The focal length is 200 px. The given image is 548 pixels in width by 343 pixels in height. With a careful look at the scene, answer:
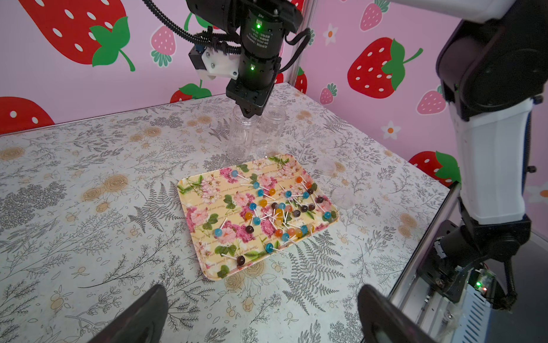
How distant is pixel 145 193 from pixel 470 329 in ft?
2.027

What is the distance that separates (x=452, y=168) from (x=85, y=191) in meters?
0.929

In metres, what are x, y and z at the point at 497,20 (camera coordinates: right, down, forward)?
(0.210, -0.132, 0.203)

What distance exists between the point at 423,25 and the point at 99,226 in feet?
2.854

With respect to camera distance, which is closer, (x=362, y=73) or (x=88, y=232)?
(x=88, y=232)

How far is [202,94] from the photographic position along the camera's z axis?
0.683 metres

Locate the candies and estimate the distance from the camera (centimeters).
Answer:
(278,210), 39.4 centimeters

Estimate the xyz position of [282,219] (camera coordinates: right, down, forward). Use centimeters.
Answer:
(1.5, 8.7, 37.9)

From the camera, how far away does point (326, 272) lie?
346 millimetres

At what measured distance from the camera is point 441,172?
0.645 metres

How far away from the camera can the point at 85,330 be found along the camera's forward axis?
228 mm

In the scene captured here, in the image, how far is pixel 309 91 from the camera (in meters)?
0.884

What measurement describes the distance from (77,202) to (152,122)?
0.251m

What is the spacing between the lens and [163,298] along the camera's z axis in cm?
8.6

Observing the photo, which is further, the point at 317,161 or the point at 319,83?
the point at 319,83

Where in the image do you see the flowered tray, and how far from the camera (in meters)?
(196, 186), 0.403 meters

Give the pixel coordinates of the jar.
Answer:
(241, 139)

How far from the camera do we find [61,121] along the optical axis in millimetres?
462

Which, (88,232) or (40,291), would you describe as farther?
(88,232)

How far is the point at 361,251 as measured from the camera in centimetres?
39.0
